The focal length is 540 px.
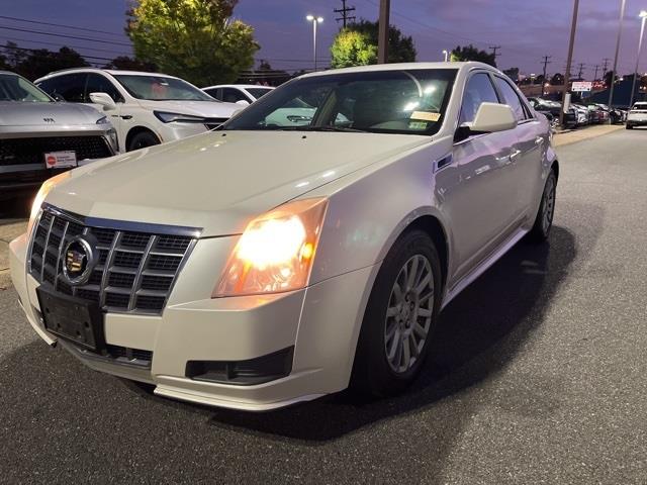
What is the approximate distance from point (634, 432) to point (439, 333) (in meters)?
1.18

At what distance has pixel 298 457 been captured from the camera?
2123 mm

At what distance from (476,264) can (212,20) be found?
27.7 meters

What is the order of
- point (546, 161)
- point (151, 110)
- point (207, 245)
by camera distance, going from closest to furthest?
point (207, 245), point (546, 161), point (151, 110)

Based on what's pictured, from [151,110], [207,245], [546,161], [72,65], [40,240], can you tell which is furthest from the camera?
[72,65]

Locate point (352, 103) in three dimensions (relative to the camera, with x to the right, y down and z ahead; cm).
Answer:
(19, -90, 348)

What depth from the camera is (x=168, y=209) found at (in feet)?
6.68

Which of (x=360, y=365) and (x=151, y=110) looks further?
(x=151, y=110)

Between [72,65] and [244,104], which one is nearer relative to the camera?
[244,104]

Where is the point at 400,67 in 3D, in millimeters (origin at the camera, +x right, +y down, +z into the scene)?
(520, -1178, 3633)

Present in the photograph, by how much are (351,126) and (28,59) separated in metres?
50.5

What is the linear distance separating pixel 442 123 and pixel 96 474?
2.37 metres

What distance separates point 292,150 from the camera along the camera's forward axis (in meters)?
2.78

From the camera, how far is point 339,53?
44656mm

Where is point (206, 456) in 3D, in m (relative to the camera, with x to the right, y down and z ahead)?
(-0.46, 0.84, 2.13)

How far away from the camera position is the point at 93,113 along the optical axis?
6340mm

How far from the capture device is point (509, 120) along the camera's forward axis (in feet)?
10.3

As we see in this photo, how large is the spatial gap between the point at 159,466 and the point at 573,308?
2797 millimetres

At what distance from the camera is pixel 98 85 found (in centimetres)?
844

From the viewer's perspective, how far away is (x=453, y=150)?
2936mm

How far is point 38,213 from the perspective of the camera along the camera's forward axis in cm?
252

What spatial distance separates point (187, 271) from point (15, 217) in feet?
16.1

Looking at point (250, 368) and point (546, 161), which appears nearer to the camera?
point (250, 368)
